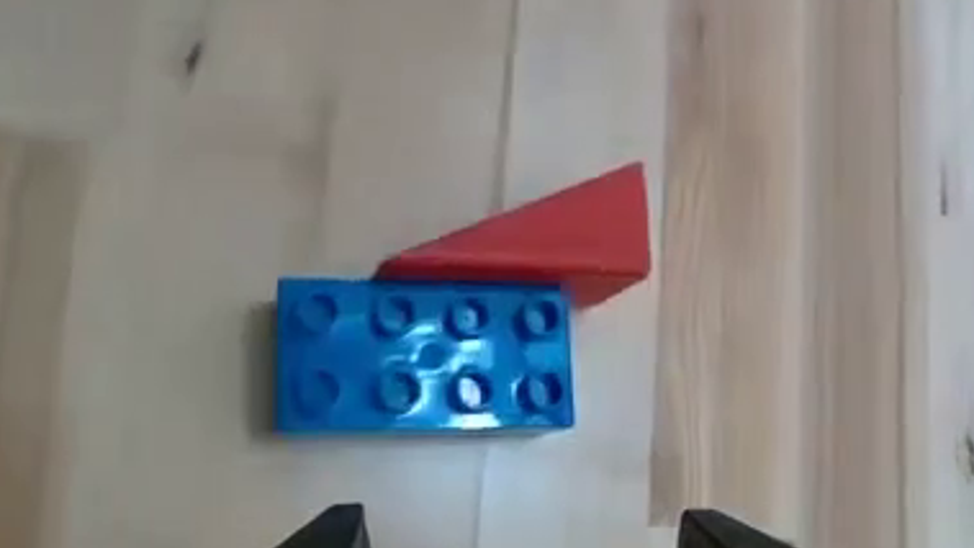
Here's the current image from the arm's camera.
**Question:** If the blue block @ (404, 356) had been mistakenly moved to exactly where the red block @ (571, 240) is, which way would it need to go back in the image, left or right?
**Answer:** Left

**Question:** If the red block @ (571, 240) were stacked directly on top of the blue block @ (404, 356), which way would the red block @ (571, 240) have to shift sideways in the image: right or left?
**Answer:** Left

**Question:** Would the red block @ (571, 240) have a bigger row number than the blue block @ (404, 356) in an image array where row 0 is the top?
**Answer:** No

